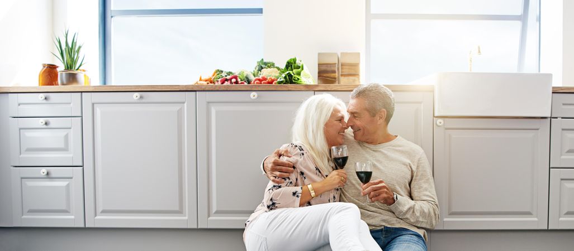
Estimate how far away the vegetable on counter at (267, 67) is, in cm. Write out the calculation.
Edges: (254, 68), (282, 69)
Real span ≈ 18.5 cm
Span in the image = √((282 − 254)² + (69 − 68)²) = 28 px
Focal length ≈ 380 px
Depth = focal length × real span ÷ span in the image = 380 × 18.5 ÷ 28 = 251.1 cm
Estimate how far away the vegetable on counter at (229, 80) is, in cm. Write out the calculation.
Edges: (214, 83), (247, 83)
Real span ≈ 18.6 cm
Span in the image = 247 − 214 = 33 px
Depth = focal length × real span ÷ span in the image = 380 × 18.6 ÷ 33 = 214.2 cm
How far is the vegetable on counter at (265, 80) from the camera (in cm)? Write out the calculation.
Edges: (253, 80), (277, 80)
Real span ≈ 13.7 cm
Span in the image = 277 − 253 = 24 px
Depth = focal length × real span ÷ span in the image = 380 × 13.7 ÷ 24 = 216.9 cm
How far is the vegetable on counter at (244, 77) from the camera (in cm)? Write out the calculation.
Edges: (238, 76), (254, 76)
Real span ≈ 9.6 cm
Span in the image = 254 − 238 = 16 px
Depth = focal length × real span ÷ span in the image = 380 × 9.6 ÷ 16 = 228.0 cm
